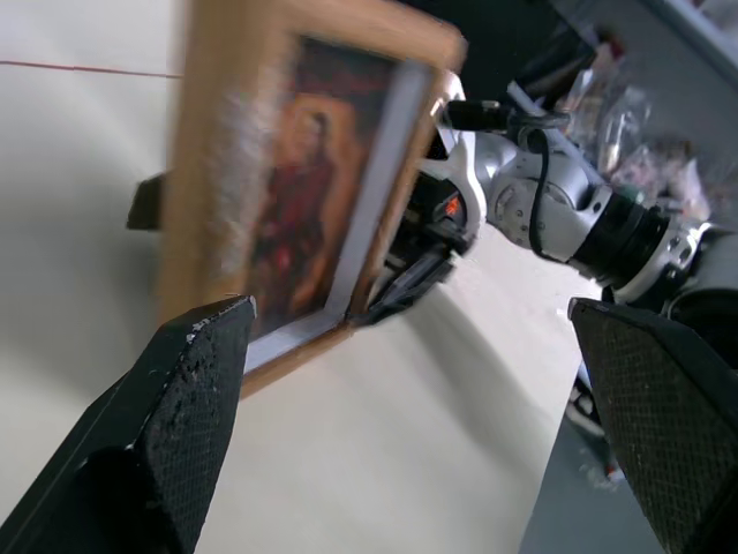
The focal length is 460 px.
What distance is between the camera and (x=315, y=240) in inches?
8.19

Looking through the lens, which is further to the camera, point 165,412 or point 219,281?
point 219,281

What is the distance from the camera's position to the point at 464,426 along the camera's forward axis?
0.287m

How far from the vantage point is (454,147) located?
0.258 m

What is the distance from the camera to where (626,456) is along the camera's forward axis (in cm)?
7.9

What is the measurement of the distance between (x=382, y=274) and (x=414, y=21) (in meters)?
0.143

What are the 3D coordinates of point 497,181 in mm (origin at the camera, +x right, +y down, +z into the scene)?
(87, -66, 309)

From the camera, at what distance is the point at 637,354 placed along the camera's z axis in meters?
0.077

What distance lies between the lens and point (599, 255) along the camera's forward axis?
0.304m

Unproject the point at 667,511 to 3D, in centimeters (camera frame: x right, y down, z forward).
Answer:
(4.5, 3.6, 6.8)

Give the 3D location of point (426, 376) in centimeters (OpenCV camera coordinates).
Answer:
(3.7, 6.4, 29.5)

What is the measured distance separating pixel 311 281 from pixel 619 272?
0.211 m

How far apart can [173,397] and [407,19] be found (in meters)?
0.154

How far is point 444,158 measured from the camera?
259mm

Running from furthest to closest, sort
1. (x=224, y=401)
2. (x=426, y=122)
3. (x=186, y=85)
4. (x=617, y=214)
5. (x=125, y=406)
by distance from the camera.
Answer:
(x=617, y=214) > (x=426, y=122) > (x=186, y=85) > (x=224, y=401) > (x=125, y=406)

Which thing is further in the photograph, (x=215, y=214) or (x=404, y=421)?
(x=404, y=421)

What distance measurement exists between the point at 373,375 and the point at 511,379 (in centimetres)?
14.3

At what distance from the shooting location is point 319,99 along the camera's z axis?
158 millimetres

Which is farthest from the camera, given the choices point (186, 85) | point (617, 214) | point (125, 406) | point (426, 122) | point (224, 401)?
point (617, 214)

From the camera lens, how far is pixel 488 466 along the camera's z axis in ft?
0.913

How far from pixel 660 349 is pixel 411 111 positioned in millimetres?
159

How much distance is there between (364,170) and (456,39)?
6.8 centimetres

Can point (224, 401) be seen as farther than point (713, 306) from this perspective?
No
